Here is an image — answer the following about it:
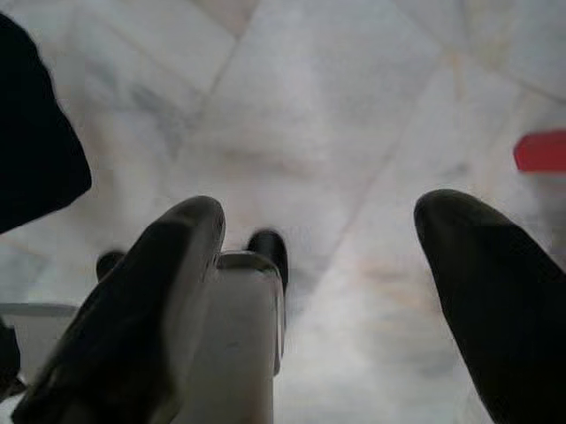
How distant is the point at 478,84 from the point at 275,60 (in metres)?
0.337

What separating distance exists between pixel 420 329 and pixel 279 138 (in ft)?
1.288

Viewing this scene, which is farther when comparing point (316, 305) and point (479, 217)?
point (316, 305)

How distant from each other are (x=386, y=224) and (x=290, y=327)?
23.4 centimetres

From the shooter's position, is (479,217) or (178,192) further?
(178,192)

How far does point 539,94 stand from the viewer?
585mm

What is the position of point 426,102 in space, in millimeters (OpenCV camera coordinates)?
(222, -169, 577)

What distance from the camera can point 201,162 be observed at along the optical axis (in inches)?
23.70

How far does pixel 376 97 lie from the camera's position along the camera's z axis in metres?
0.583

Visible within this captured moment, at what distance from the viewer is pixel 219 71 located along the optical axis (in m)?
0.597

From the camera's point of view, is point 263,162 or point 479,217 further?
point 263,162

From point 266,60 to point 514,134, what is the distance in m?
0.423

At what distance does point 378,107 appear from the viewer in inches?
22.94

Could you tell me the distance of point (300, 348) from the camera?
60.3 cm

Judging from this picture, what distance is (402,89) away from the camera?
1.900 feet

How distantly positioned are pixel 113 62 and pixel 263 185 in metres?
0.336

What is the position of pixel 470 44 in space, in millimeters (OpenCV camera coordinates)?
(302, -271, 595)

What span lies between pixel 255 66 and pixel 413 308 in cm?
47.9

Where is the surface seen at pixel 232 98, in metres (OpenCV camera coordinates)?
(-0.094, -0.183, 0.597)

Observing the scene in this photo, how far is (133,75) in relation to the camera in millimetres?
607

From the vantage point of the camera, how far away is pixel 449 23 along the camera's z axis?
582mm
